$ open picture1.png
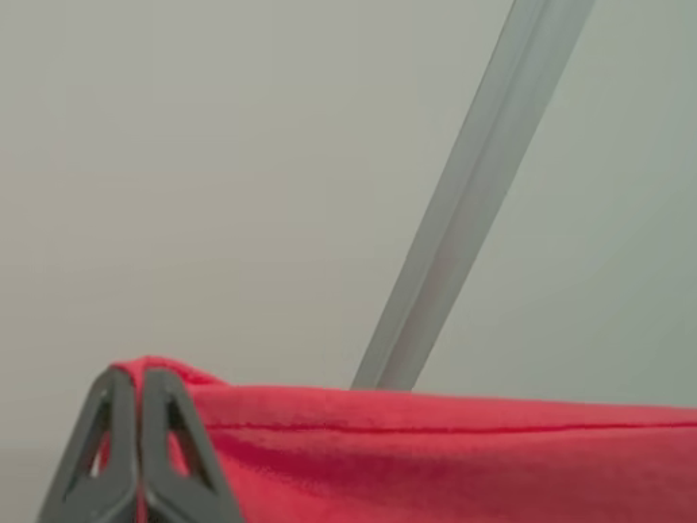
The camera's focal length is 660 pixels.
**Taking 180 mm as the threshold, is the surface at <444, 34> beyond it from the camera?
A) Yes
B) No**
A)

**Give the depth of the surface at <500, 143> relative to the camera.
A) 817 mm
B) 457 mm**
B)

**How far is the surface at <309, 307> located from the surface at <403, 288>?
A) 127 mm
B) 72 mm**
B)

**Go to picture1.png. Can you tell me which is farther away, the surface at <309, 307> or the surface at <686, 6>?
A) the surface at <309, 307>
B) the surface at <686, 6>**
B)

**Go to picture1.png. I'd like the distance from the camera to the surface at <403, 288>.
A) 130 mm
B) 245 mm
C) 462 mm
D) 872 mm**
C)

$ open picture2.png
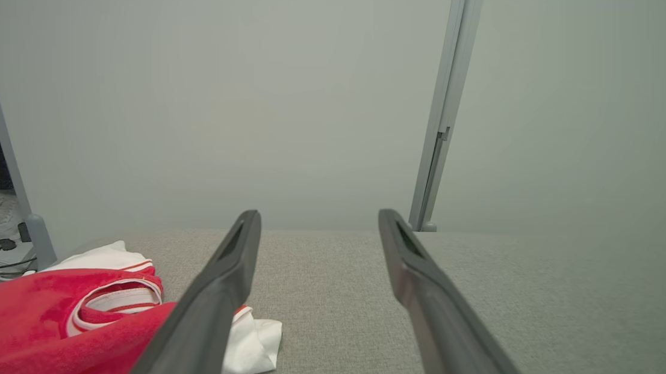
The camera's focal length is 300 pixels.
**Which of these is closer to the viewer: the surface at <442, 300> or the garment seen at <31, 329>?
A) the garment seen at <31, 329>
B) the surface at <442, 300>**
B)

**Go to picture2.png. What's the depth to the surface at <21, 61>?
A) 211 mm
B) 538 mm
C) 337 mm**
B)

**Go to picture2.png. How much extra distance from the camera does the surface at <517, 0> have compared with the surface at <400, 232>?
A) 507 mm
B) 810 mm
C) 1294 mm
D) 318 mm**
A)

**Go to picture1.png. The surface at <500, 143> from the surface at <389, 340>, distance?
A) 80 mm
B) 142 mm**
B)

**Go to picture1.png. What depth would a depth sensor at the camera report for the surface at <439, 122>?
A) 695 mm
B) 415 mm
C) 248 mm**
B)

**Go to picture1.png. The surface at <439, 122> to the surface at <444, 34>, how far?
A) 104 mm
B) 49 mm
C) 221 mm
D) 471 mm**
B)

